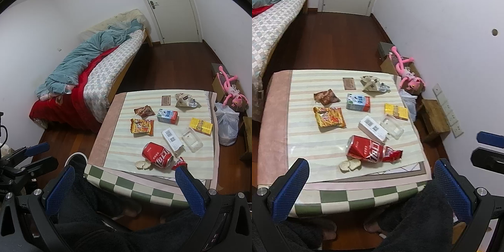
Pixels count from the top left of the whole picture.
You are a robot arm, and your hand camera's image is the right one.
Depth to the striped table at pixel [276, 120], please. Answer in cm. roughly 45.6 cm
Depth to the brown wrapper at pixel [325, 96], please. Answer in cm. roughly 53.7 cm
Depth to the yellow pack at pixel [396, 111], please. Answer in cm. roughly 61.2 cm
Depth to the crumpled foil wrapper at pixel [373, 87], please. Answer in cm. roughly 61.6 cm
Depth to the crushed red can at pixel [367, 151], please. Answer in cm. roughly 44.6 cm
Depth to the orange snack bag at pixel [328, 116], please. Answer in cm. roughly 50.9 cm
